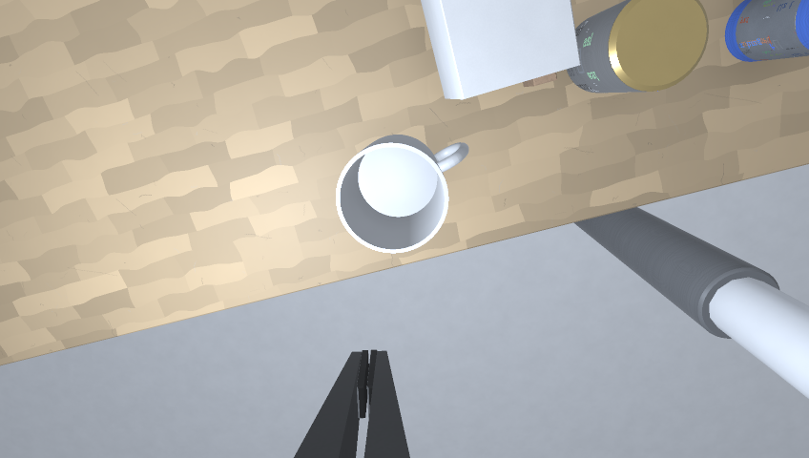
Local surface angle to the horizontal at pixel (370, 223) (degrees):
89
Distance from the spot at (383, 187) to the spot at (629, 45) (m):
0.258
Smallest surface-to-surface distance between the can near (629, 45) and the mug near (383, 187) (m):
0.122
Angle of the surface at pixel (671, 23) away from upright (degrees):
90
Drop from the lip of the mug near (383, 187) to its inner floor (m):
0.101
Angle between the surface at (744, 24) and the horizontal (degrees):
90
